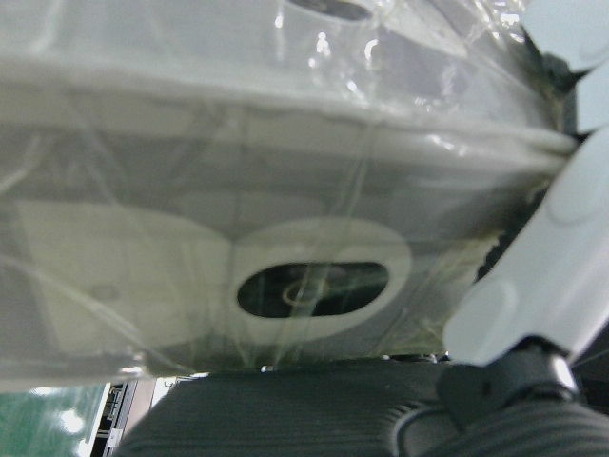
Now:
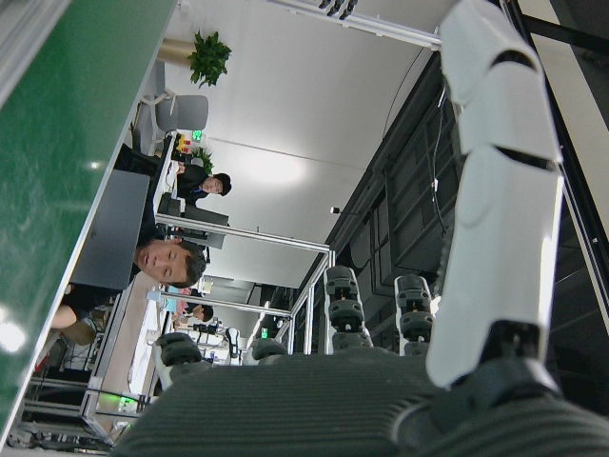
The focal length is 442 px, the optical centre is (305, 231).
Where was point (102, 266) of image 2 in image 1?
hidden
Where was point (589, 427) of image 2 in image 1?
on the gripper
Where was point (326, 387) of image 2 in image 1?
on the gripper
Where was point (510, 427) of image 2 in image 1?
on the gripper
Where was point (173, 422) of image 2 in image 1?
on the gripper
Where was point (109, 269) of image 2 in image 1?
hidden
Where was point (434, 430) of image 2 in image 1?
on the gripper
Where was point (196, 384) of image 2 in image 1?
on the gripper
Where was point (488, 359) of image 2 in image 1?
on the gripper
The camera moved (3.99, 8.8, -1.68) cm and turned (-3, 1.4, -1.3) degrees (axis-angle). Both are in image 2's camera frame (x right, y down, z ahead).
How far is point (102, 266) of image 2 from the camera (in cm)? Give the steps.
Match in image 1: hidden, so can't triangulate
Depth by eye: about 116.2 cm
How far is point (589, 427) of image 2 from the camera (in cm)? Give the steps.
Match in image 1: it moves with the camera, so can't triangulate
Depth by eye: about 8.9 cm
